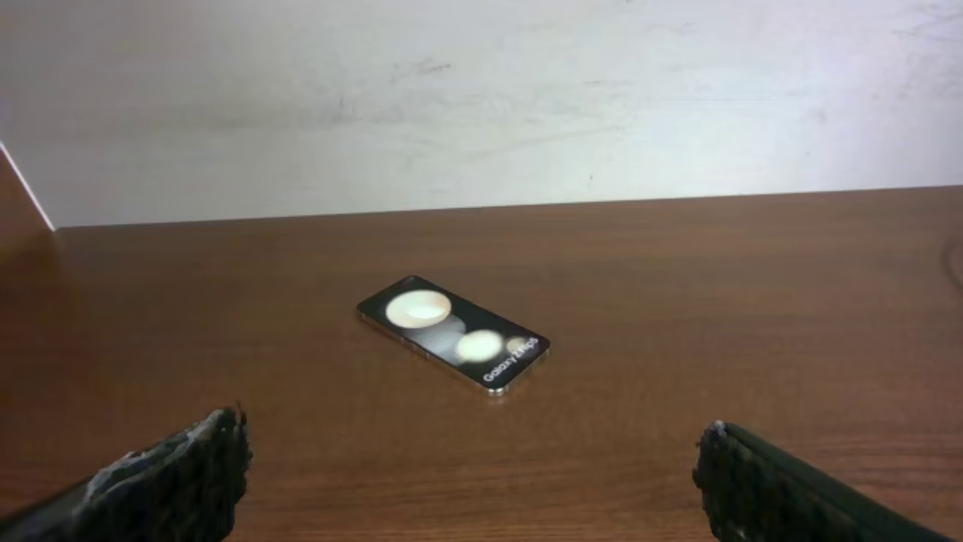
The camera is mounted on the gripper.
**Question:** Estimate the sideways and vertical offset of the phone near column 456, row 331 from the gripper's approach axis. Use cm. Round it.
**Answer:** left by 2, down by 14

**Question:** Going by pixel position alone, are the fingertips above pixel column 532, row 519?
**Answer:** yes

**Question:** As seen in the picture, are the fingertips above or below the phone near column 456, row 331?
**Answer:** below

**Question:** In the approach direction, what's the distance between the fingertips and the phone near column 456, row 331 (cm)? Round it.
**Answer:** 26

